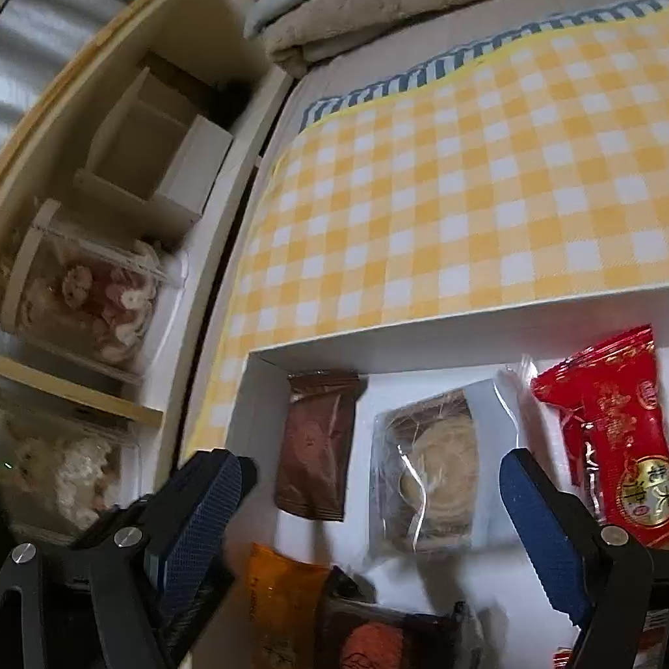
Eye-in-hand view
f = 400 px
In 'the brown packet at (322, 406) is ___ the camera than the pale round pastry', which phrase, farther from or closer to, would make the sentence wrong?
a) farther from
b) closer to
b
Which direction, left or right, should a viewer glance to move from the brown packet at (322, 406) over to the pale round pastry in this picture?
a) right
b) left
a
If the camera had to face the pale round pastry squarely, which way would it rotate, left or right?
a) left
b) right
b
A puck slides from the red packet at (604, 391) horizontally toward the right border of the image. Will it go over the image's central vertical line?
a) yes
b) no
b
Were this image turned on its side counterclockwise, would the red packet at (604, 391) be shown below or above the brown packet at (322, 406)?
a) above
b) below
a
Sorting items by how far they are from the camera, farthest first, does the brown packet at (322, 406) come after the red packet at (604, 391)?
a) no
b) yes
a
